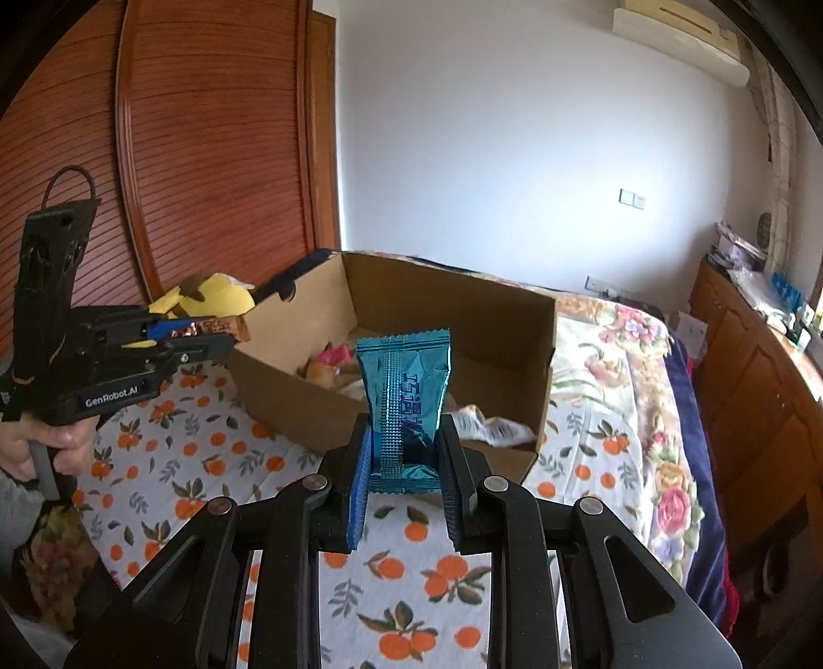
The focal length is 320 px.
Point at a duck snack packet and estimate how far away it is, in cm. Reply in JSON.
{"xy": [404, 370], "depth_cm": 12.0}
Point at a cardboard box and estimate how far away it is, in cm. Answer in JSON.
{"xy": [501, 328], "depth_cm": 39.7}
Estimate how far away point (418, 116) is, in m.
1.624
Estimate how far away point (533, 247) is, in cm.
181.4
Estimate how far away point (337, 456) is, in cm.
9.3
